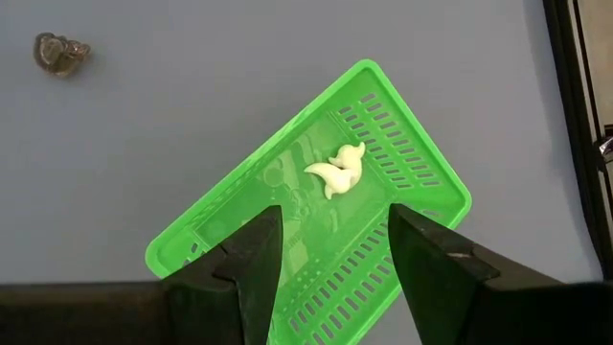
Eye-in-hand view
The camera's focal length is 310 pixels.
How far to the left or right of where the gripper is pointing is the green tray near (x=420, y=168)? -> 6.2 centimeters to the right
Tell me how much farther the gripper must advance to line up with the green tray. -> approximately 8.9 centimeters
